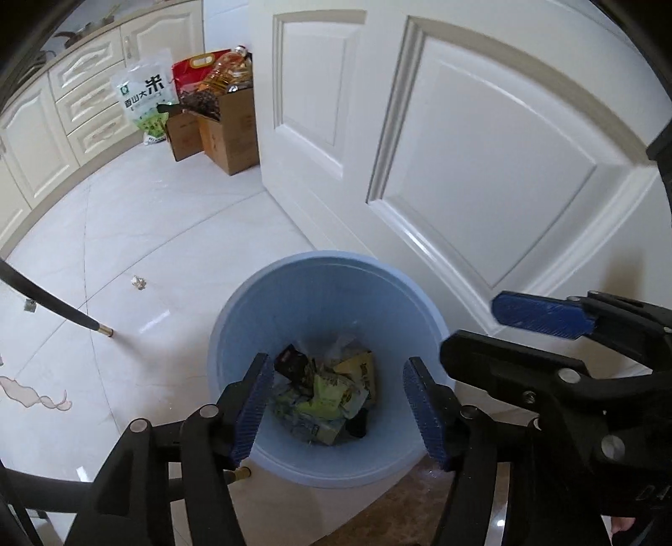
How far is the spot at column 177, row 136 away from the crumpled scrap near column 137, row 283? 664 mm
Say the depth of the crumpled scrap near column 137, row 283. 506 mm
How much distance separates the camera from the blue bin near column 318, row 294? 380 mm
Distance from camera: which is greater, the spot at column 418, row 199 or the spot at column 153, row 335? the spot at column 153, row 335
